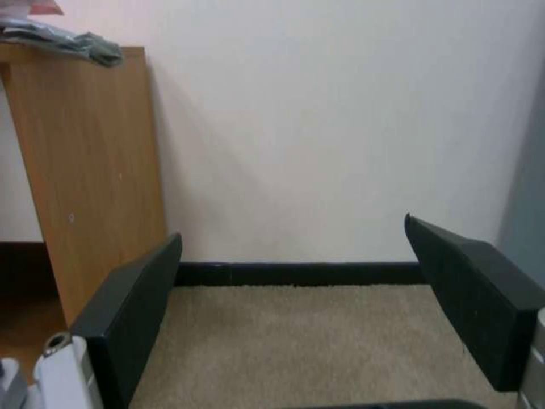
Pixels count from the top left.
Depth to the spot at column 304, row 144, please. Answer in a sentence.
The camera sees the spot at column 304, row 144 at a depth of 0.618 metres.
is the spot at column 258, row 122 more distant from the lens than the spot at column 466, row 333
Yes.
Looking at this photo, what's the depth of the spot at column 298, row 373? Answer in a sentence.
Along the camera's viewing axis, the spot at column 298, row 373 is 0.541 metres out.
